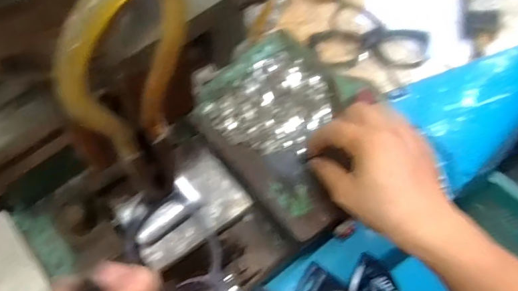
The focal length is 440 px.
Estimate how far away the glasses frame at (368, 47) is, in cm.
59.8
